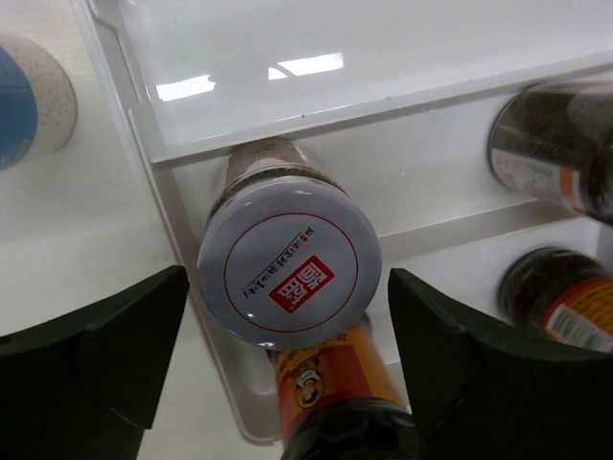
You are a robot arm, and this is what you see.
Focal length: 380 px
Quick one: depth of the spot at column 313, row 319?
130 mm
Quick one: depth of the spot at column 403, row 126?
209 mm
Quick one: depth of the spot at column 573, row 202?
171 mm
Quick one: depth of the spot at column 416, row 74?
199 mm
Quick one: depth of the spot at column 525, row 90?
206 mm
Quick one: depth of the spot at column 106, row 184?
205 mm
